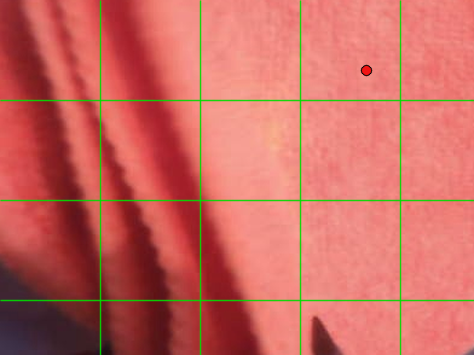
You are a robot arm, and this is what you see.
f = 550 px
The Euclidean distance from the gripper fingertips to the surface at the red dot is 7.1 cm.
